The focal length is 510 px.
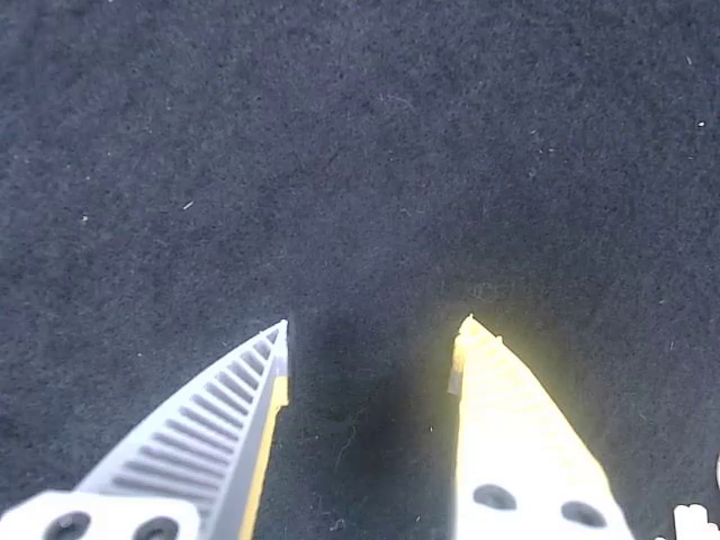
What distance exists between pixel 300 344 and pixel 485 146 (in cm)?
8.0

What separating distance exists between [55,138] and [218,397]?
8.2cm

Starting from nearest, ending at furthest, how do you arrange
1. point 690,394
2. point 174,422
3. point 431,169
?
point 174,422, point 431,169, point 690,394

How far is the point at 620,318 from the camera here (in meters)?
0.17

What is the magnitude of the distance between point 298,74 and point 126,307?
0.08 m

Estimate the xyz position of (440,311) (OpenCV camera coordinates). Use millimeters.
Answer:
(28, 15, 156)

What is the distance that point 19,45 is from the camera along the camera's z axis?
0.13 meters

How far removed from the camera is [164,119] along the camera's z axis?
0.13 m

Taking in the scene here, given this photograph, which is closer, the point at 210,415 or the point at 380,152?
the point at 210,415

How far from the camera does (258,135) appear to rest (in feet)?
0.46

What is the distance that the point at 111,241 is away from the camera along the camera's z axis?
136 millimetres

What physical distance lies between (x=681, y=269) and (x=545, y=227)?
5.3cm

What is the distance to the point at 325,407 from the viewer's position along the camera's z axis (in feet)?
0.50

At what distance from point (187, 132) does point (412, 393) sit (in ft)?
0.33

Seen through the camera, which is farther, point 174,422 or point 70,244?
point 70,244

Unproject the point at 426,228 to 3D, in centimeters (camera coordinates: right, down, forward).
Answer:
(2.4, -1.0, 15.2)

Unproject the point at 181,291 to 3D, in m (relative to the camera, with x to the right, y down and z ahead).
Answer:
(-0.046, 0.008, 0.141)

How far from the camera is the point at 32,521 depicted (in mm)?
71

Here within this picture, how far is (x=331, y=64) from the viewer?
140 mm

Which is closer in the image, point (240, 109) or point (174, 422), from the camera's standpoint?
point (174, 422)

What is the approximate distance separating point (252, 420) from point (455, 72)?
11.0 cm

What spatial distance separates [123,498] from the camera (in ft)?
0.23

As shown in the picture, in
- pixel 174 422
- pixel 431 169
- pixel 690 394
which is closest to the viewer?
pixel 174 422
